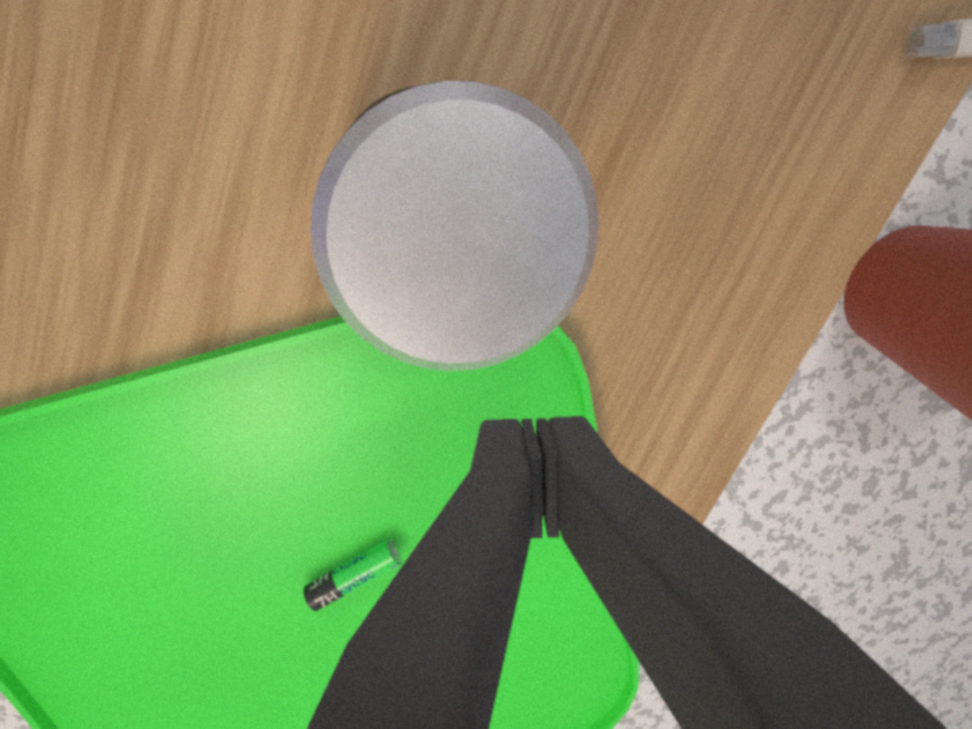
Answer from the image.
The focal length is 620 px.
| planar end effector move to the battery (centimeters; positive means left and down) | 7.5, 12.4 |
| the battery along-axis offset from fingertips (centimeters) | 14.7 |
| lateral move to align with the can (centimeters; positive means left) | 1.8 |
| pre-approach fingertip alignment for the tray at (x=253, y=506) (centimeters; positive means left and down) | 12.1, 8.7 |
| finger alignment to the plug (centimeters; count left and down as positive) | -17.6, -11.9 |
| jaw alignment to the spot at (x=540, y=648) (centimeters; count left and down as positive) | -2.3, 19.9 |
